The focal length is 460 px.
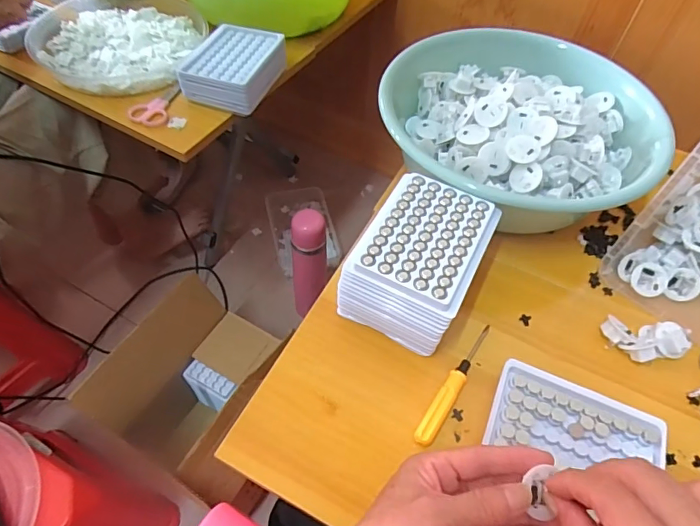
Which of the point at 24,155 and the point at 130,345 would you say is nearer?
the point at 24,155

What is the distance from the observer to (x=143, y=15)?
62.7 centimetres

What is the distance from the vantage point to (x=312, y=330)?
42.8cm

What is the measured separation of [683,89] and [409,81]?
470 mm

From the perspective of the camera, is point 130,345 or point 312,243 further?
point 312,243

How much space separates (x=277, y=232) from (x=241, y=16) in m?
0.474

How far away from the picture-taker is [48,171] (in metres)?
0.625

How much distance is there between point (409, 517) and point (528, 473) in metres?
0.082

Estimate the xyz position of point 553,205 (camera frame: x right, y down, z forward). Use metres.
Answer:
(0.196, -0.055, 0.446)

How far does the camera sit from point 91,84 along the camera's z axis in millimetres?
561

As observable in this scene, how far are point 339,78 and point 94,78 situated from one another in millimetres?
543

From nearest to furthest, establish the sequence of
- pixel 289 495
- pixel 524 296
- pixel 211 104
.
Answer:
1. pixel 289 495
2. pixel 524 296
3. pixel 211 104

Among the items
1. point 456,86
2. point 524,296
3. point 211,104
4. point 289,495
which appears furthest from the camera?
point 211,104

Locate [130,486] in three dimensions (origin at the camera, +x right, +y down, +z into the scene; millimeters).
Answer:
(-299, 304, 630)

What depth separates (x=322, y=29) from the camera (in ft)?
2.243

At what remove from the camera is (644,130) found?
48.6 centimetres

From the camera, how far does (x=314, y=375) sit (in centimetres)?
40.3

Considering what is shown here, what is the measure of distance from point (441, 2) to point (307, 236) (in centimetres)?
46.5

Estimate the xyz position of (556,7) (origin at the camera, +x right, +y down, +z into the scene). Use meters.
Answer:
(0.319, -0.394, 0.716)

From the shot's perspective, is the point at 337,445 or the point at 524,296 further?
the point at 524,296

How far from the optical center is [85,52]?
1.952 feet

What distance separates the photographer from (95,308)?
3.556 feet

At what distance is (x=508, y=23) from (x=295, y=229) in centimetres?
48.5
